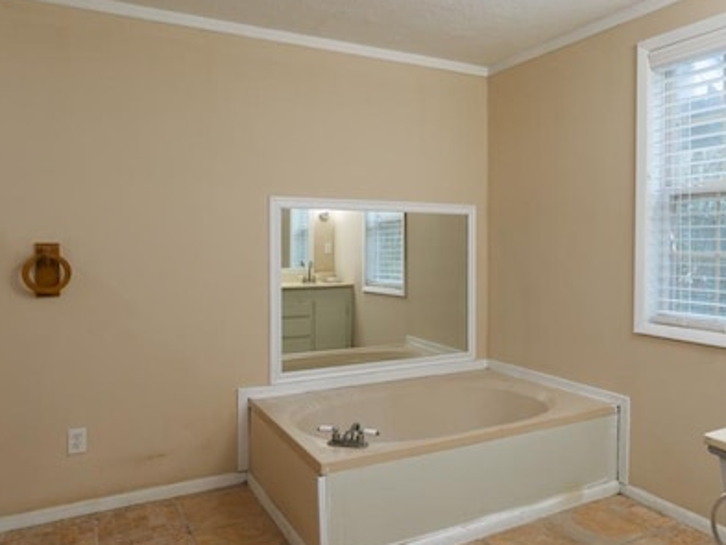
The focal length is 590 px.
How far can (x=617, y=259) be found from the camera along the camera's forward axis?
267cm

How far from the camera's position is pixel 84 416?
2.75 m

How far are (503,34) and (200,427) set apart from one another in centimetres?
247

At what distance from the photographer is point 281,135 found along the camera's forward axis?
10.1 ft

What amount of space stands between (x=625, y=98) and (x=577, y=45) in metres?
0.45

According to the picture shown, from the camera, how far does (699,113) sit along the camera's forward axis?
2.31m

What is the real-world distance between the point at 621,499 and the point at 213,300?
2169 millimetres

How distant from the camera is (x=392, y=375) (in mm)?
3324

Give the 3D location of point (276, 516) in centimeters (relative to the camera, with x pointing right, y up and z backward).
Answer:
(-36, -105, -256)

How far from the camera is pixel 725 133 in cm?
221

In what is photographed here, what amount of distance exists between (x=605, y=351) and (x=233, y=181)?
1998mm

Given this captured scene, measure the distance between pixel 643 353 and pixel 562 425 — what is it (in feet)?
1.62

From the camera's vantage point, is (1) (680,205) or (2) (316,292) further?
(2) (316,292)

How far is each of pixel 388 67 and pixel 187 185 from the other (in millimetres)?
1281

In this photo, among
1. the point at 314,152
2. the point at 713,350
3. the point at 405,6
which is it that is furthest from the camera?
the point at 314,152

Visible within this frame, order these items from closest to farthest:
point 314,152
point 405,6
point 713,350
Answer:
point 713,350 < point 405,6 < point 314,152

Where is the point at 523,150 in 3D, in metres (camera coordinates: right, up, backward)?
(0.92, 0.69, -3.27)

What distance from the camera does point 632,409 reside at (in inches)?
103

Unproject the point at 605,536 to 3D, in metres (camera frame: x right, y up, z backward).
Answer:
(1.00, -1.09, -2.30)

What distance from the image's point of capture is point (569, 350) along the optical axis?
2.95 meters

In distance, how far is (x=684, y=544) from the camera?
2197 mm

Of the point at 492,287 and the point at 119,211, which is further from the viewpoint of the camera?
the point at 492,287
